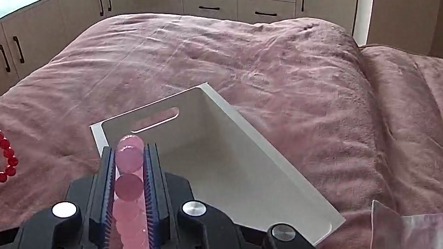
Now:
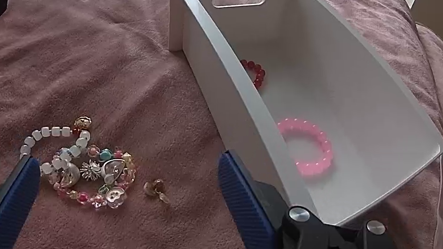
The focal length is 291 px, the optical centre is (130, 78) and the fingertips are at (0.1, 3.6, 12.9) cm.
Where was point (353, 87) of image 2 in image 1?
[260, 177]
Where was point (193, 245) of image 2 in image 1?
out of view
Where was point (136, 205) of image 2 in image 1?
out of view
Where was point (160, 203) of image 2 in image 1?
out of view
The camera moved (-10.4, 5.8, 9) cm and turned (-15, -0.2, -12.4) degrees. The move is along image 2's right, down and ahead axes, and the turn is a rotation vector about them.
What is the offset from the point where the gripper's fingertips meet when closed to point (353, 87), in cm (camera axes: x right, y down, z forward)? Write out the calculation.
Same point in image 1: (260, 177)
Lens distortion: too large to triangulate
Depth: about 24.6 cm
Right of the camera: about 24.2 cm
Down from the camera: about 0.9 cm
Offset = (right, down, depth) - fingertips = (24.2, 0.9, 24.6) - (0.1, 3.6, 12.9) = (24.1, -2.7, 11.7) cm
Between the fingers? no
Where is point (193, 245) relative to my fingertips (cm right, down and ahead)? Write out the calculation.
Same point in image 1: out of view, so can't triangulate
Depth: about 20.6 cm
Right of the camera: about 5.2 cm
Down from the camera: about 13.6 cm
Offset = (right, down, depth) - fingertips = (5.2, 13.6, 20.6) - (0.1, 3.6, 12.9) = (5.1, 10.0, 7.7) cm
Between the fingers? no
